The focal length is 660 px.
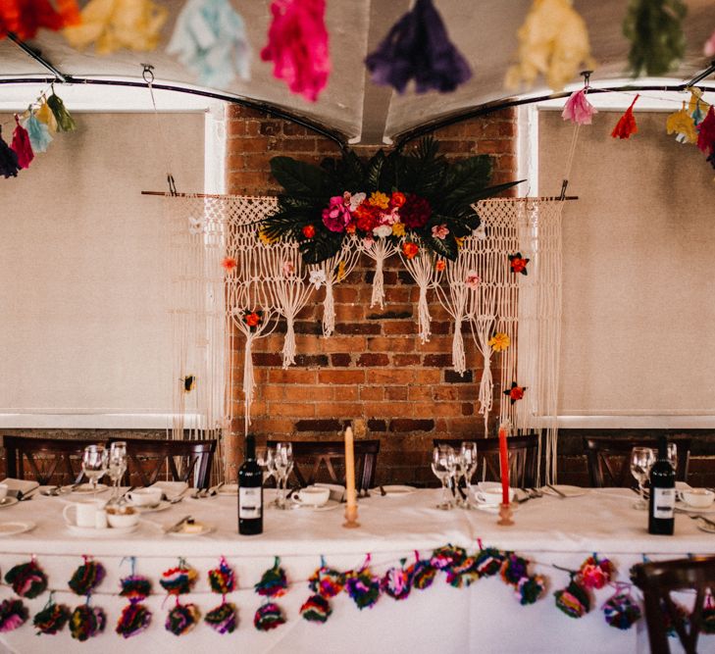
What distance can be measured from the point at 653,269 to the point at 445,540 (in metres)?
2.27

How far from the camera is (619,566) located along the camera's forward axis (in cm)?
188

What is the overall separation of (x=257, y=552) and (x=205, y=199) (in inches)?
77.3

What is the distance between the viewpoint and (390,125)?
3.06 metres

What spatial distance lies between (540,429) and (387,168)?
5.00 ft

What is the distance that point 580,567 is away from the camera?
1.89 m

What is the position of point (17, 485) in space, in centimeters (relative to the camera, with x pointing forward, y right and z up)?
(253, -130, -61)

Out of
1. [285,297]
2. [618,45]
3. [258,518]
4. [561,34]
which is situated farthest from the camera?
[285,297]

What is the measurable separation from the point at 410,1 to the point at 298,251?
5.29 feet

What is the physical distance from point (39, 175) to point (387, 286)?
1948mm

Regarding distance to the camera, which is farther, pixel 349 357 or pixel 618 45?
pixel 349 357

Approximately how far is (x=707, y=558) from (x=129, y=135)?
3.25 m

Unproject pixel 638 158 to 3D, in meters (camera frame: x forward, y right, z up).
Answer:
(3.52, 1.49, 0.90)

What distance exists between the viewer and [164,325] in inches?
138

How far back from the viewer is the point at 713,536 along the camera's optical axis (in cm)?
194

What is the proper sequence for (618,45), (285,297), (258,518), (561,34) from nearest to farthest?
1. (561,34)
2. (258,518)
3. (618,45)
4. (285,297)

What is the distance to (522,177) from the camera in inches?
138

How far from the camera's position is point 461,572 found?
186 centimetres

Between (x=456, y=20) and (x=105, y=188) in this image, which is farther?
(x=105, y=188)

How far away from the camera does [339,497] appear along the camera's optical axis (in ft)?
7.91

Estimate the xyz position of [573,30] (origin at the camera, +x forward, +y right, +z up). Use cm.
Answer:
(137, 45, 61)

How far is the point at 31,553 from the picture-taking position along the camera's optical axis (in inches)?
73.5

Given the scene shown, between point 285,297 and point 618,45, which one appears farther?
point 285,297
